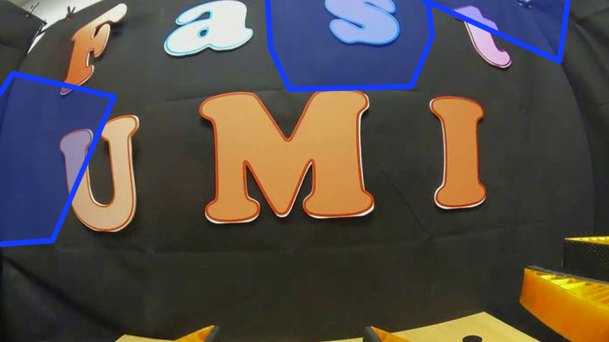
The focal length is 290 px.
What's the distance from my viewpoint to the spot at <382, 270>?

25.0 in

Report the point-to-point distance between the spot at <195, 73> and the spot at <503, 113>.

34.7 in

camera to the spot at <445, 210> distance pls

25.7 in

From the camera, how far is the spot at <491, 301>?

24.7 in

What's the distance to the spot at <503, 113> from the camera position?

26.7 in

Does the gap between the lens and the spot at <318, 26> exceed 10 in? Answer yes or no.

yes

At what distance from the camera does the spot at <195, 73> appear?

26.7 in

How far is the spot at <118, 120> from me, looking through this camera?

26.1 in

